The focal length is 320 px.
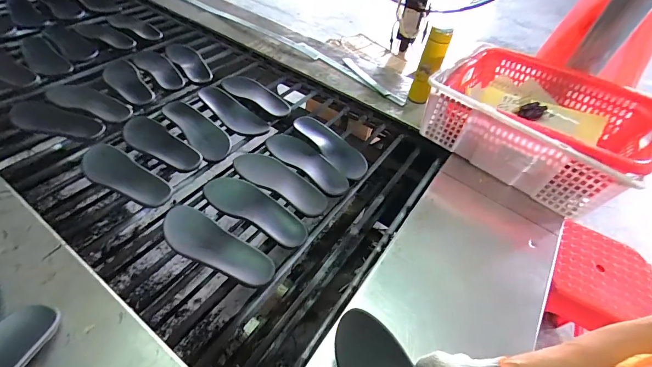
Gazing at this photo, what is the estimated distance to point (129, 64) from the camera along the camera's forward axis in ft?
3.322

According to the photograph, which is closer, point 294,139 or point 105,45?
point 294,139

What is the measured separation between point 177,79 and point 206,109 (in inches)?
6.91

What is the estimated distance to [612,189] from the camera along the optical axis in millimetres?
640

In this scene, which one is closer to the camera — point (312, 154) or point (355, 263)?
point (312, 154)

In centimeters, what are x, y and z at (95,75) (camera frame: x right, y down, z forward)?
(-70.5, -33.0, 96.7)

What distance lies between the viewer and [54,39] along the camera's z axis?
105.2 cm

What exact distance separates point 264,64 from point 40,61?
0.685m

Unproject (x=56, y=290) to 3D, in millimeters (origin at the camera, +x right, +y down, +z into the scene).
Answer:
(-454, 180, 534)

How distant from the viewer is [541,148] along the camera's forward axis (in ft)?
2.226

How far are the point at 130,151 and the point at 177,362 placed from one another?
0.524m

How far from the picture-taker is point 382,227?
1.510m

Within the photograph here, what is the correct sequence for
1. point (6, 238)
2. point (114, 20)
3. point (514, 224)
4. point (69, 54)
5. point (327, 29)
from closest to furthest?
point (6, 238) < point (514, 224) < point (69, 54) < point (114, 20) < point (327, 29)

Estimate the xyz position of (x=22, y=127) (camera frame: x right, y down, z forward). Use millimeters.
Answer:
(-769, -142, 801)

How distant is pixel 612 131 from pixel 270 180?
0.883 meters

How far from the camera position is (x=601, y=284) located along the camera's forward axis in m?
0.887

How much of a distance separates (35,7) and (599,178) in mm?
1902

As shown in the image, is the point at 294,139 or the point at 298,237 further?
the point at 294,139

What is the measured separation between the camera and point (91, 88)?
918mm

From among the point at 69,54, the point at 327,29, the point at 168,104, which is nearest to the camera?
the point at 168,104

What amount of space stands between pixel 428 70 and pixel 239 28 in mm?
730

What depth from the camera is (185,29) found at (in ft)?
4.095

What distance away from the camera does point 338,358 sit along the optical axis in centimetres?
47.5
